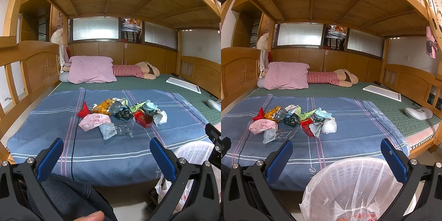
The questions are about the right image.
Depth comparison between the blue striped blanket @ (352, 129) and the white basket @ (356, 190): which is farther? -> blue striped blanket
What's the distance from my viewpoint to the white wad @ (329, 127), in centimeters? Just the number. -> 42
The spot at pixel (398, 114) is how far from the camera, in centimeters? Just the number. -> 70
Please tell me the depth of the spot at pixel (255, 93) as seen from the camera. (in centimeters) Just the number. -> 81
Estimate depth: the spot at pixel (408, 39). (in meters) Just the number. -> 1.01
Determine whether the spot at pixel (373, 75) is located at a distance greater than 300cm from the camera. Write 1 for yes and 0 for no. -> 0
